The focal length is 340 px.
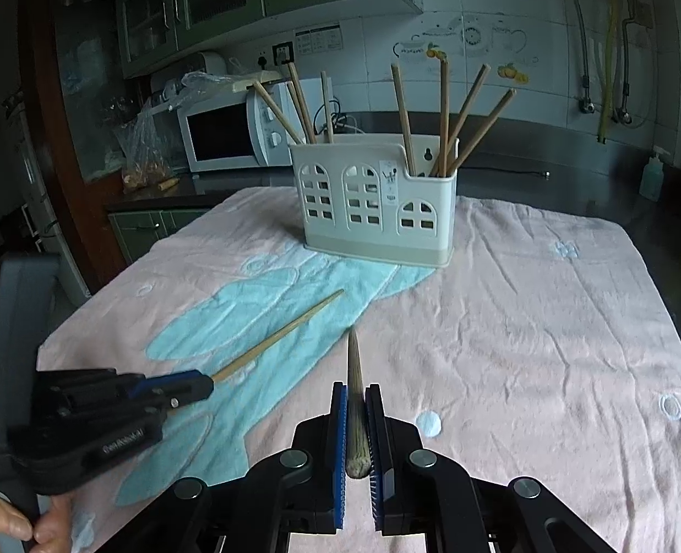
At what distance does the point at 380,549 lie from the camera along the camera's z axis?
14.6 cm

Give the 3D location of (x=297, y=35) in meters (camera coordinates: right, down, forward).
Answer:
(-0.161, -0.886, 1.003)

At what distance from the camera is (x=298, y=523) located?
6.2cm

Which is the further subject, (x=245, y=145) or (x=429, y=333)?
(x=245, y=145)

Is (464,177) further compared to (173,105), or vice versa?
(173,105)

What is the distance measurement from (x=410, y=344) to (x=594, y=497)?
0.20m

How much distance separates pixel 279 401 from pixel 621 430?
10.95 inches

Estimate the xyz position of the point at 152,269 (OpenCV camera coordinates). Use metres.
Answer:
(-0.290, -0.016, 0.469)

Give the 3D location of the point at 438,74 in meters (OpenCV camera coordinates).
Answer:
(0.305, -0.659, 0.920)

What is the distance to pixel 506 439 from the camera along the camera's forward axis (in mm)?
196

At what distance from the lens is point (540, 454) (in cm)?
17.9

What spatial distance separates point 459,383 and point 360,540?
5.53 inches

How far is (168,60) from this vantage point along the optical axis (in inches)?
37.42

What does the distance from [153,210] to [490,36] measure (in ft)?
3.96

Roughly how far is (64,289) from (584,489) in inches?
106.15

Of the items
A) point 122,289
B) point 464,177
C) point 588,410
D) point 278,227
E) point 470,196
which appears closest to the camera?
point 588,410

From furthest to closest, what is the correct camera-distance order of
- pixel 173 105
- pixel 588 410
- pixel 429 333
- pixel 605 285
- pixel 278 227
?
1. pixel 173 105
2. pixel 278 227
3. pixel 605 285
4. pixel 429 333
5. pixel 588 410

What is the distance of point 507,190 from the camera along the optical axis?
65.6 cm

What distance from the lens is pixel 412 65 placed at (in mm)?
935

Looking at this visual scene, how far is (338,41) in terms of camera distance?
3.188 ft

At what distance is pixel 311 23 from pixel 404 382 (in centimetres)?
118.9

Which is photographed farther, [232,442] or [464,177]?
[464,177]

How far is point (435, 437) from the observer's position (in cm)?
20.9
